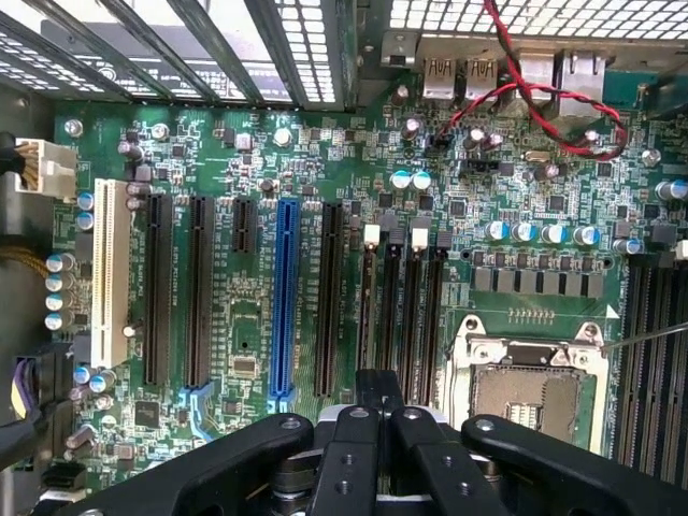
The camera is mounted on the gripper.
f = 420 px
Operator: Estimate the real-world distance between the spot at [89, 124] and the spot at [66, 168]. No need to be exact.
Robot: 1in.
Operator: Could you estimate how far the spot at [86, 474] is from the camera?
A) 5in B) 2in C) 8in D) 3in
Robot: C
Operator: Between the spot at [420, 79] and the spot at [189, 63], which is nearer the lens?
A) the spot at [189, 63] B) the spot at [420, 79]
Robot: A
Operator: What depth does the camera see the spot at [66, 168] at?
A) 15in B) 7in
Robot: B
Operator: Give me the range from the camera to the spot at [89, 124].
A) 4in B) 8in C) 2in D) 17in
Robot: B
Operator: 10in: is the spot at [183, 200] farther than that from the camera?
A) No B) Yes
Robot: A
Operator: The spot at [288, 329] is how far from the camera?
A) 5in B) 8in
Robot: B
